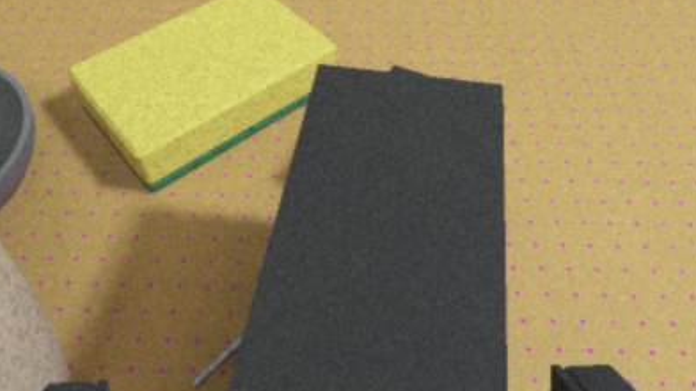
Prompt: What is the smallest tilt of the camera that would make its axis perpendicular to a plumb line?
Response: 54 degrees

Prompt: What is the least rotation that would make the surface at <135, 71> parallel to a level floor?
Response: 0 degrees

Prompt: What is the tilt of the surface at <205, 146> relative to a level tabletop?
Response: 88 degrees

